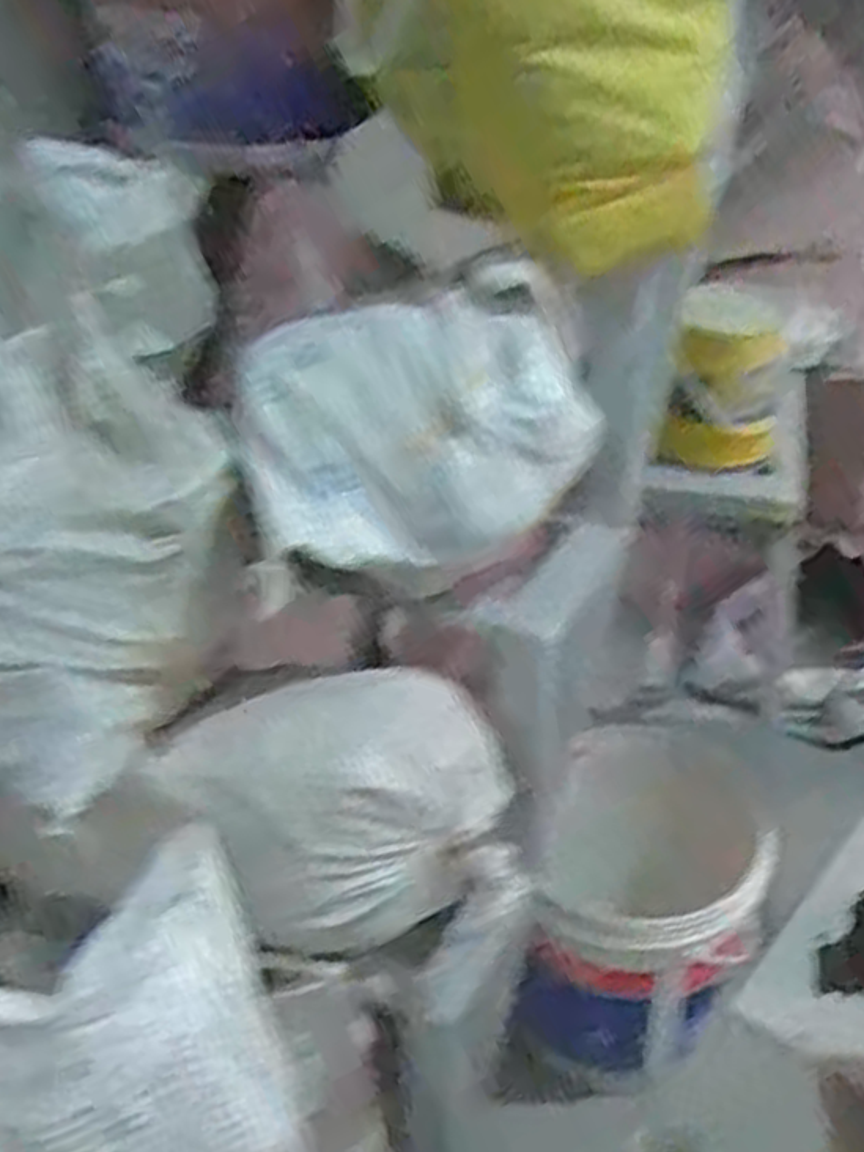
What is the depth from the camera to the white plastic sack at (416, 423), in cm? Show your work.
Opposite edges: (232, 421), (603, 421)
Actual size across the view ≈ 27.7 cm
Size in the image = 603 - 232 = 371 px
Focal length ≈ 1150 px
Depth = focal length · actual size / size in the image = 1150 · 27.7 / 371 = 85.9 cm
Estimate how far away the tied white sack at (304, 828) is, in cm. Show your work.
Opposite edges: (240, 894), (495, 735)
Actual size across the view ≈ 24.0 cm
Size in the image = √((495 - 240)² + (894 - 735)²) = 301 px
Depth = focal length · actual size / size in the image = 1150 · 24.0 / 301 = 91.7 cm
